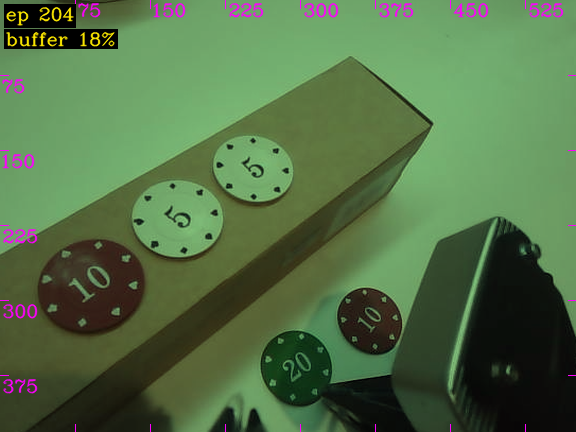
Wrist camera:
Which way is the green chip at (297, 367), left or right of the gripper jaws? right
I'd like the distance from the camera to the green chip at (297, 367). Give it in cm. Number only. 25.8
